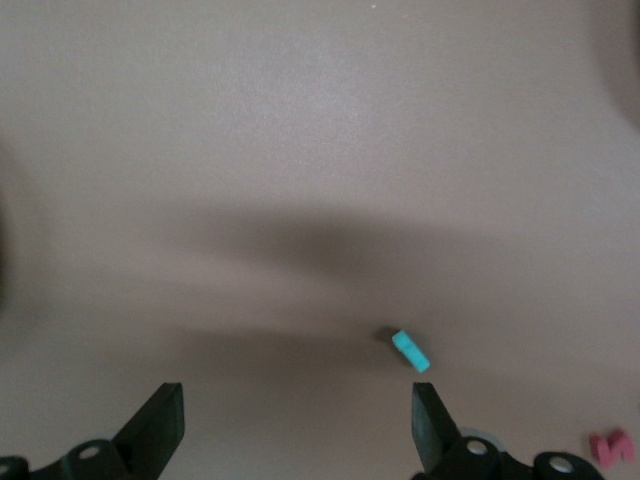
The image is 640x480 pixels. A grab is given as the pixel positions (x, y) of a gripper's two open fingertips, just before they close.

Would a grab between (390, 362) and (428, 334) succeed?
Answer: Yes

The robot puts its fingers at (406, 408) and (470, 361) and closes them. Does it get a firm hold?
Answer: No

